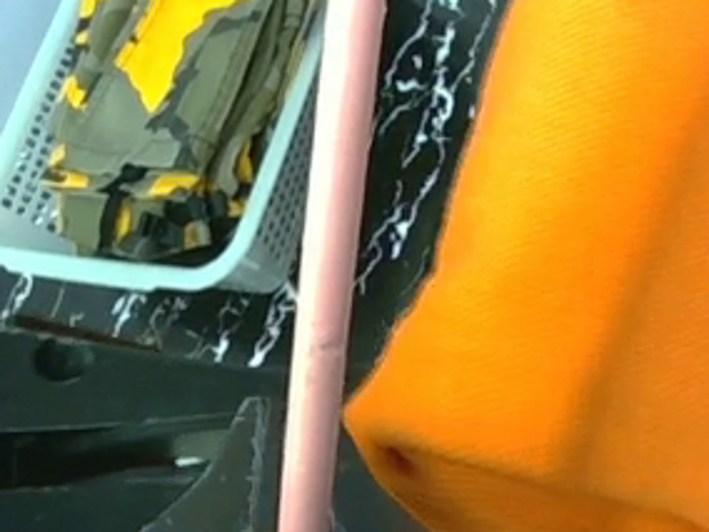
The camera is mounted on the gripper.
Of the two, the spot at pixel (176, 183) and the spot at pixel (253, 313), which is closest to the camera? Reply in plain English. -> The spot at pixel (176, 183) and the spot at pixel (253, 313) differ in depth, and the closer of them is the spot at pixel (176, 183).
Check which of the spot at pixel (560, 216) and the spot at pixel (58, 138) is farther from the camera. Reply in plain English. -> Between the spot at pixel (560, 216) and the spot at pixel (58, 138), the more distant from the lens is the spot at pixel (58, 138).
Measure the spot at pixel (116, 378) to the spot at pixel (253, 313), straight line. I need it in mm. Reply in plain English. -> The spot at pixel (116, 378) and the spot at pixel (253, 313) are 534 mm apart.
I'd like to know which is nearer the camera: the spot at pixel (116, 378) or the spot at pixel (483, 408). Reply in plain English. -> Checking the spot at pixel (116, 378) against the spot at pixel (483, 408), the one with less depth is the spot at pixel (483, 408).
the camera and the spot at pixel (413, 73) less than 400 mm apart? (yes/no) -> no
